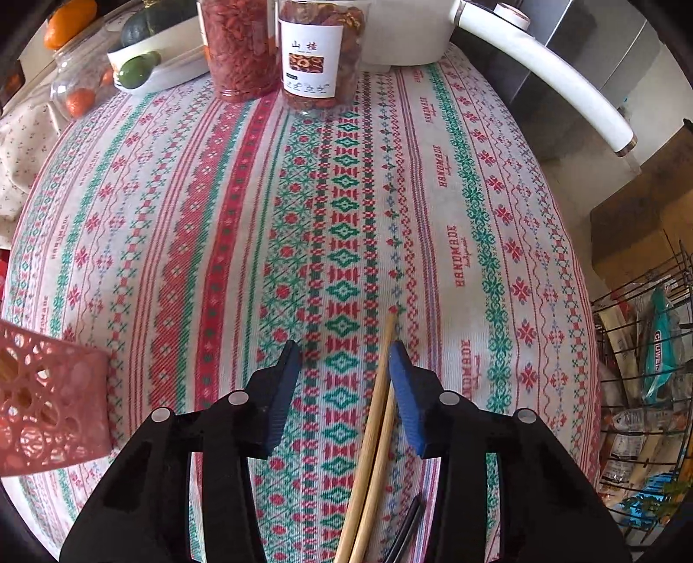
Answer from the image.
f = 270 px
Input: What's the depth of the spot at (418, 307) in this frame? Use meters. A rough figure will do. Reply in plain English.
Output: The spot at (418, 307) is at a depth of 0.14 meters.
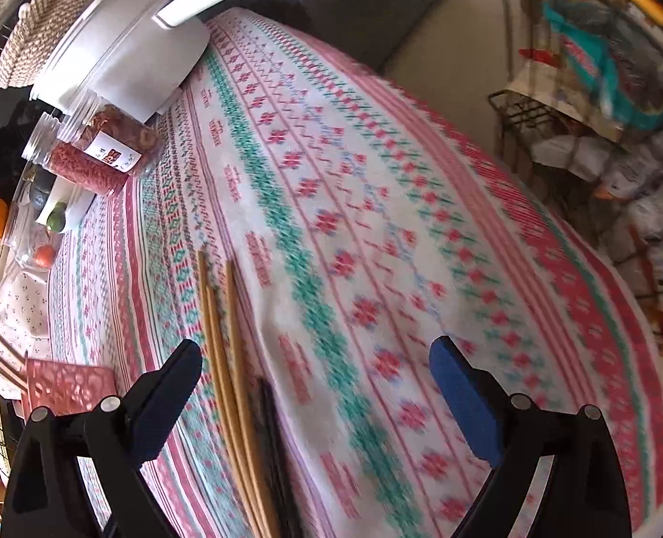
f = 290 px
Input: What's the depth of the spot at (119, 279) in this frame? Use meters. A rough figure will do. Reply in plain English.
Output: The spot at (119, 279) is at a depth of 0.25 meters.
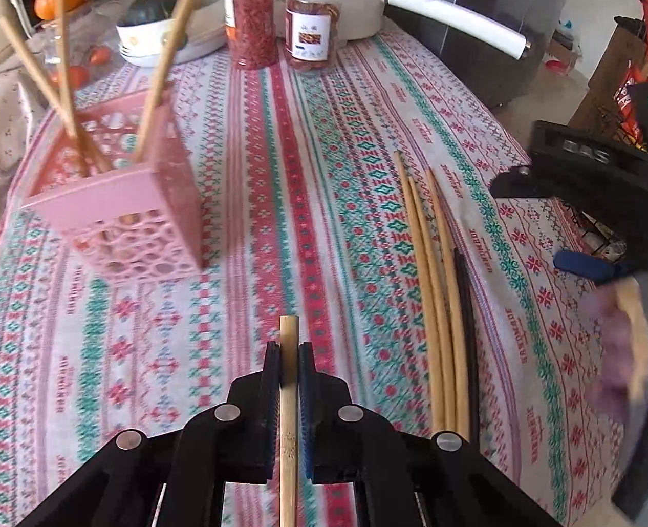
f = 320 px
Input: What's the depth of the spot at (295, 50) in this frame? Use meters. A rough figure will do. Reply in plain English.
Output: The spot at (295, 50) is at a depth of 0.30 meters.
